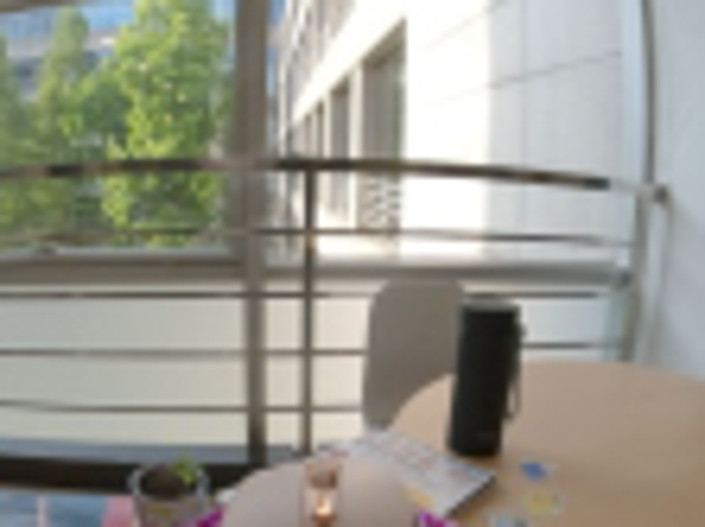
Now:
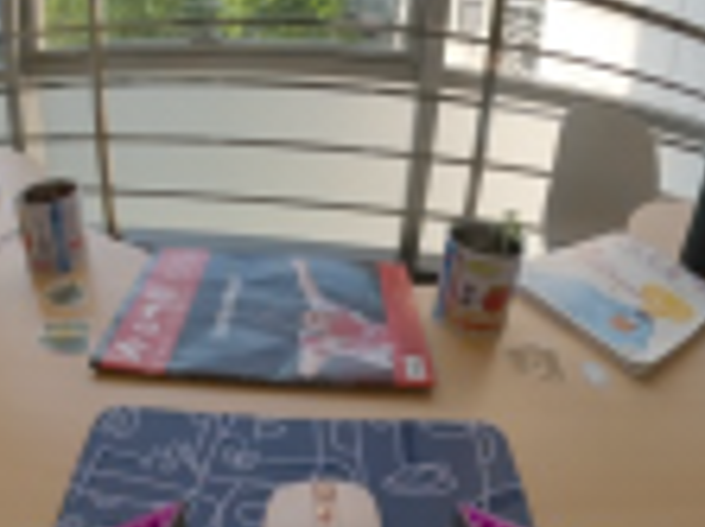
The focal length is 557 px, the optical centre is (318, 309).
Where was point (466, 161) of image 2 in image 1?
[296, 352]
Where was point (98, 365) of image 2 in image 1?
out of view
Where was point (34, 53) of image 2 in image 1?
out of view
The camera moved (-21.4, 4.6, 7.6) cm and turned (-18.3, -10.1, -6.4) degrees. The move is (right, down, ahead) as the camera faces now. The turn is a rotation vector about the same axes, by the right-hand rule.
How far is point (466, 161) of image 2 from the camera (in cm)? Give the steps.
Same point in image 1: (296, 352)
Lens distortion: too large to triangulate
Depth ≈ 176.7 cm
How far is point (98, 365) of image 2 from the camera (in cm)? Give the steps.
Same point in image 1: out of view, so can't triangulate
Depth ≈ 43.8 cm
